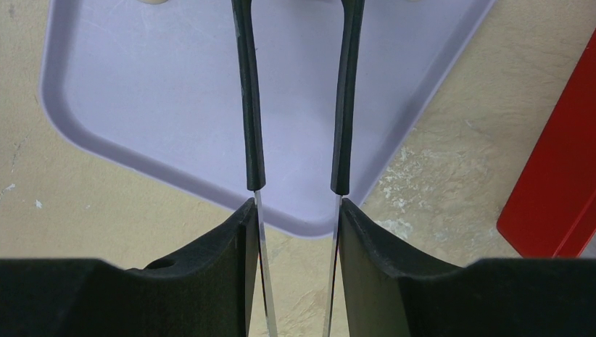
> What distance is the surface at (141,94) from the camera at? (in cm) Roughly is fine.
Depth: 21 cm.
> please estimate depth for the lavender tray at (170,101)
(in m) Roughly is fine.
Maybe 0.21 m.
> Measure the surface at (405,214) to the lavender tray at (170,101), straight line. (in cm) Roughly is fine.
That's roughly 19 cm.
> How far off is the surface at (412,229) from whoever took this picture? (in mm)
About 248 mm.
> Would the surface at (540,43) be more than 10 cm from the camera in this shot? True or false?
true
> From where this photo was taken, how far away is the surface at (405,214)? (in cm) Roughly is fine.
The depth is 24 cm.
